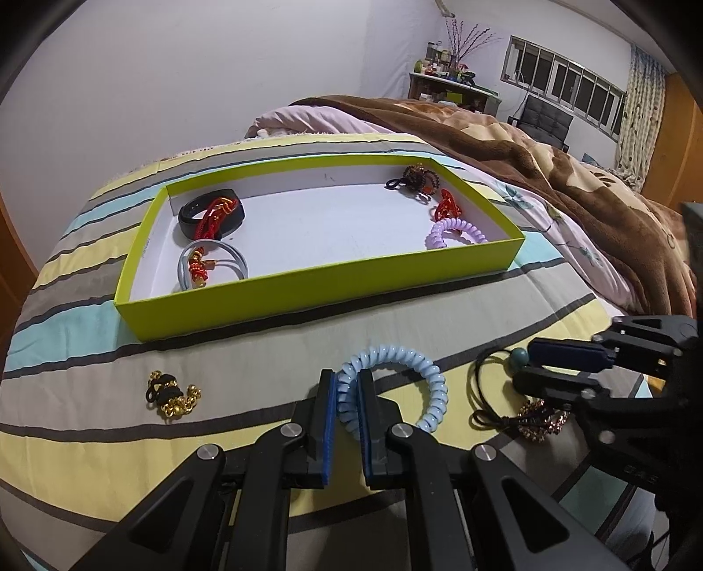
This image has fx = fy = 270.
farther item, point 513,407 vs point 245,510: Point 513,407.
point 513,407–point 519,268 distance: 134 mm.
depth of point 519,268: 208 mm.
